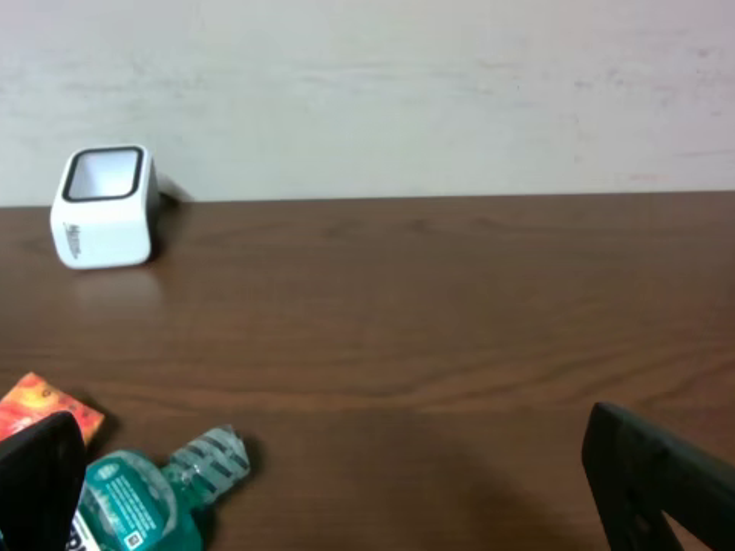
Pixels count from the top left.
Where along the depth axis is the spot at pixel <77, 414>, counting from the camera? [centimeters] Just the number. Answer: 26.7
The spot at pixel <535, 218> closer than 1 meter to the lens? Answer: Yes.
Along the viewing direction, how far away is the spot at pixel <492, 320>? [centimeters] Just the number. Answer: 40.1
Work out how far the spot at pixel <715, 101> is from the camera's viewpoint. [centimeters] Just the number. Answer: 56.1
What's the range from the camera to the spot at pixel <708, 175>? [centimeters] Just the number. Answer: 60.3
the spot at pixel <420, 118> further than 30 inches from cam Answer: No.
